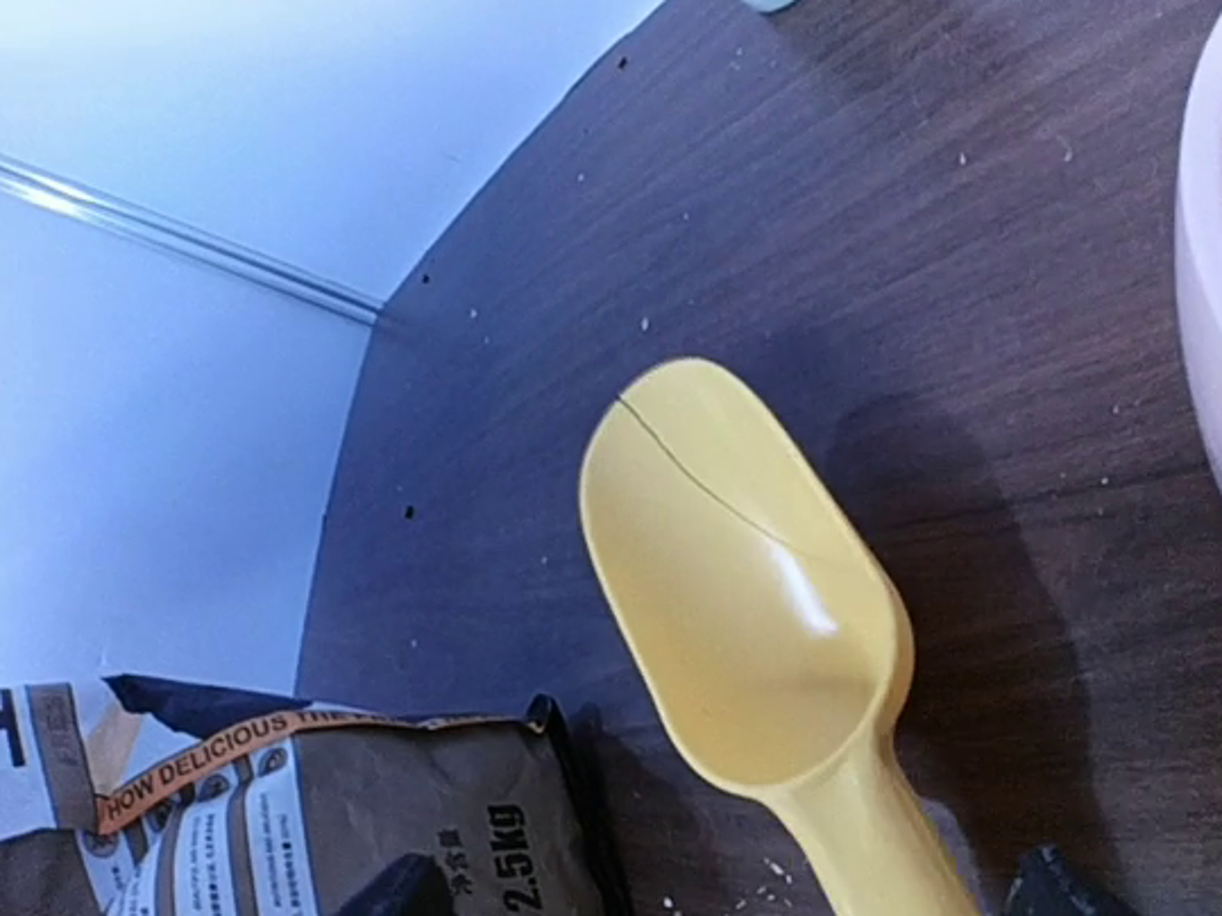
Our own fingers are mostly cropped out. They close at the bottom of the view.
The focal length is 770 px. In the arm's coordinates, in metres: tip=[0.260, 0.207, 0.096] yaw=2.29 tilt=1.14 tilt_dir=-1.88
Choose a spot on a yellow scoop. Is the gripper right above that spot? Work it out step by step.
Yellow scoop: pixel (765, 624)
Going straight down, the gripper lands at: (974, 874)
Offset right in the image ~ -0.044 m
Offset up in the image ~ 0.061 m
Image right, in the arm's axes = (cos(yaw), sin(yaw)) = (cos(2.29), sin(2.29)) = (-0.659, 0.752)
Image up, in the arm's axes = (-sin(yaw), cos(yaw)) = (-0.752, -0.659)
Move = offset right * image right + offset up * image up = -0.044 * (-0.659, 0.752) + 0.061 * (-0.752, -0.659) = (-0.017, -0.073) m
New position = tip + move = (0.260, 0.207) + (-0.017, -0.073) = (0.243, 0.134) m
Length of the move = sqrt((-0.017)**2 + (-0.073)**2) = 0.075 m
Lined up (within 0.02 m)? 0.075 >= 0.02, so no
